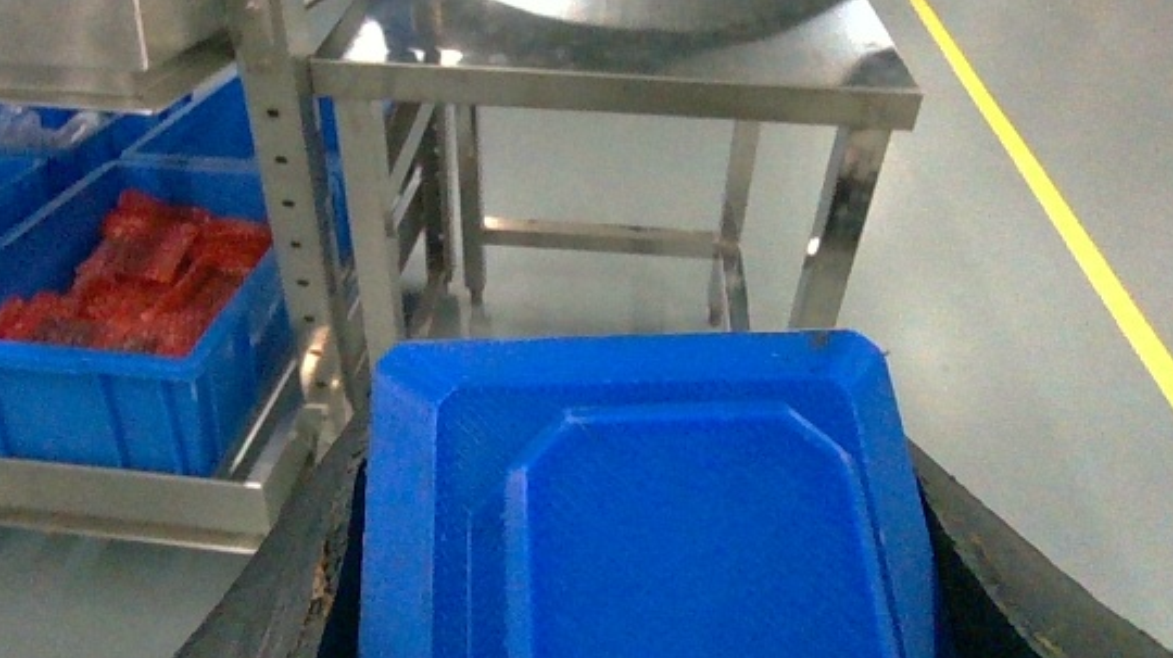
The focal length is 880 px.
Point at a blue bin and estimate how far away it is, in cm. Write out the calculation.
Location: (626, 530)
Edges: (366, 529), (926, 529)
Apparent size = 926 - 366 = 560 px
True size: about 4.6 cm
Depth = focal length * true size / apparent size = 880 * 4.6 / 560 = 7.2 cm
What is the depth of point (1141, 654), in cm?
6.4
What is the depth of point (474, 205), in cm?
158.1
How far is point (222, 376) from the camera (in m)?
0.925
